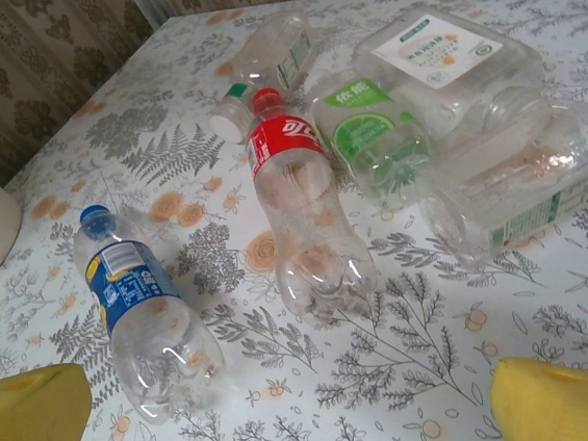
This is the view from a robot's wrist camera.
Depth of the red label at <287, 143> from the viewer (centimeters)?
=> Roughly 31cm from the viewpoint.
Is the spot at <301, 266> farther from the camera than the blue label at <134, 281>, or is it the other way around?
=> The blue label at <134, 281> sits farther back.
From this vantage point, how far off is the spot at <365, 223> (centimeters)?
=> That's 31cm.
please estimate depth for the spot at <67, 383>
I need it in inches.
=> Its depth is about 3in.
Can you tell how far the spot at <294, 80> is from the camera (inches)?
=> Close to 17in.
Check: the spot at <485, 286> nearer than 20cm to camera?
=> no
